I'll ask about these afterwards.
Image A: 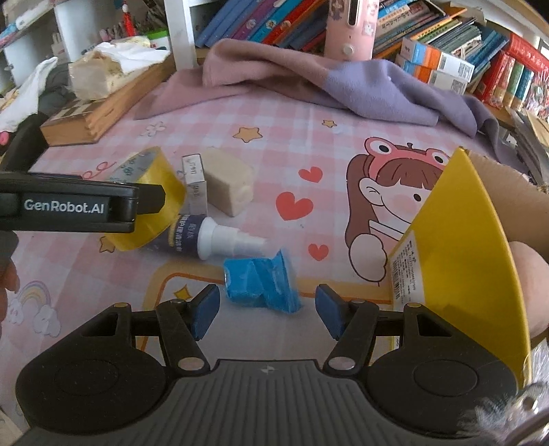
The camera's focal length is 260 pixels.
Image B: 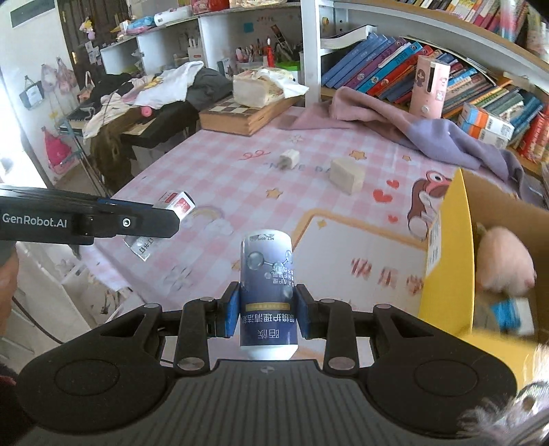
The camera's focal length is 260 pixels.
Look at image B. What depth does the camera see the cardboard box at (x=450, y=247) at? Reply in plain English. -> The camera is 222 mm from the cardboard box at (x=450, y=247).
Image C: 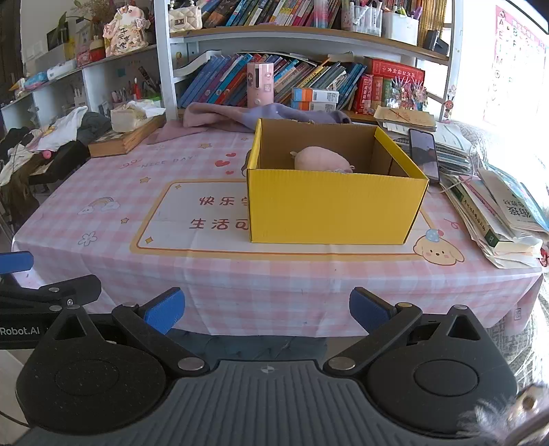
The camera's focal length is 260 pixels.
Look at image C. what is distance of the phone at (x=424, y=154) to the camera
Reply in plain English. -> Looks like 527 mm.
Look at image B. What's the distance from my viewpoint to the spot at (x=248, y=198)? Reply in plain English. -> The depth is 406 mm.
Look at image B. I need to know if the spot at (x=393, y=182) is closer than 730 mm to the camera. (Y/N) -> Y
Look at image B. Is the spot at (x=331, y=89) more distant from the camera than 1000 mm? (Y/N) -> N
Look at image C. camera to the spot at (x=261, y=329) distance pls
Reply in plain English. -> It's about 426 mm away.
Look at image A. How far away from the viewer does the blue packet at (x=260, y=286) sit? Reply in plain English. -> Depth: 169 mm.
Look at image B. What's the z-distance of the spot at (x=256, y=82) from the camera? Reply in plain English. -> 493 mm or so.
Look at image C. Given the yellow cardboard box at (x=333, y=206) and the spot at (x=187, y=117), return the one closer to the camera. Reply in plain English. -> the yellow cardboard box at (x=333, y=206)
